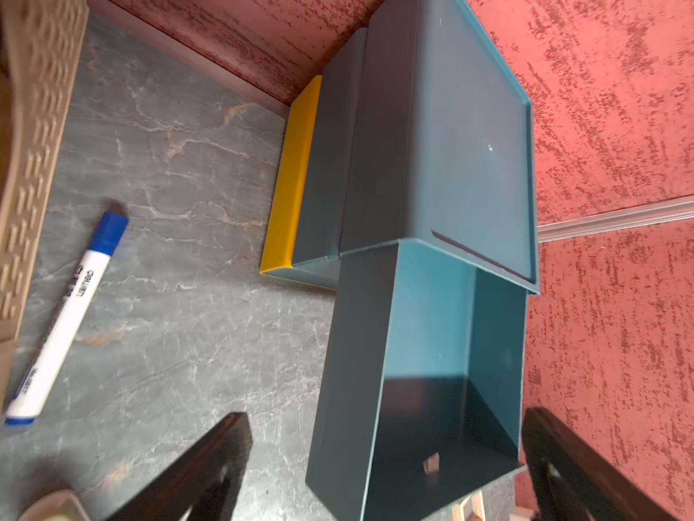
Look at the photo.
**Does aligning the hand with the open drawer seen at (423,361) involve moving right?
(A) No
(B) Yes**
B

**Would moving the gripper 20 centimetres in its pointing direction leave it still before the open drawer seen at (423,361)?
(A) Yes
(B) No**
B

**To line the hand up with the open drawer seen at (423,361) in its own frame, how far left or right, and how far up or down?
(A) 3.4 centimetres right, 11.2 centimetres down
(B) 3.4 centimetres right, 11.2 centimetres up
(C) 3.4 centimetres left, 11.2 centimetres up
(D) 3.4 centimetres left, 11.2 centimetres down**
A

